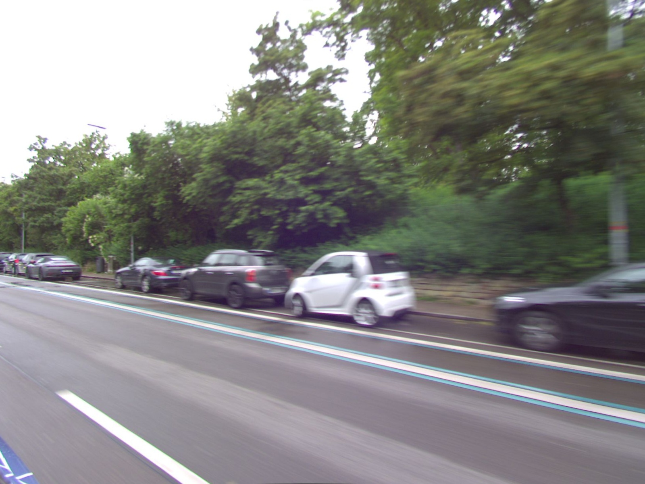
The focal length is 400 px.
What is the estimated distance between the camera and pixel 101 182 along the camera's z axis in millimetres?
32379

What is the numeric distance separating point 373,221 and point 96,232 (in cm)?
1917

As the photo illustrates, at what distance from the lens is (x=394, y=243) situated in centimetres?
1291

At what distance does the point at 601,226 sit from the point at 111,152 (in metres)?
43.6

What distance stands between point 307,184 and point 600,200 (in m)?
9.52

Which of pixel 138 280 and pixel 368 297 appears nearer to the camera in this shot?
pixel 368 297

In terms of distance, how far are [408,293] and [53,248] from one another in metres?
35.4

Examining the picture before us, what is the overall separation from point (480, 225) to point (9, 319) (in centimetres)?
1273

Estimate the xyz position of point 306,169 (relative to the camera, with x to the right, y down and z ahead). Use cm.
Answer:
(-60, -268, 1534)

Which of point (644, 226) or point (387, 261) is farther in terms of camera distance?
point (644, 226)

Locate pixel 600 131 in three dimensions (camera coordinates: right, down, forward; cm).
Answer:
(581, -224, 858)

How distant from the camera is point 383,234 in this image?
1522cm

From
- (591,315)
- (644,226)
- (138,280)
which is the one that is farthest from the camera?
(138,280)

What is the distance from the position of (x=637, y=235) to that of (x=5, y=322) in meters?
14.0

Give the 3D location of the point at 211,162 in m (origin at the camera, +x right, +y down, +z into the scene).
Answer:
(-4.76, -3.33, 17.19)

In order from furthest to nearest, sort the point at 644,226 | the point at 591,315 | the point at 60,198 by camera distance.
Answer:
the point at 60,198, the point at 644,226, the point at 591,315

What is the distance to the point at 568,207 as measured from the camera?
10941 mm

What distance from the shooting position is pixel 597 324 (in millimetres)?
6010

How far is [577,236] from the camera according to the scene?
34.1 feet

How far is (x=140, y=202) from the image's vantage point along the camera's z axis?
20149 millimetres

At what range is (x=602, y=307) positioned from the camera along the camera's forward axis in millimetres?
5859

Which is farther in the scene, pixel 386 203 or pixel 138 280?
pixel 386 203

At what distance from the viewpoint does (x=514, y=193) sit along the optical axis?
12.2 metres
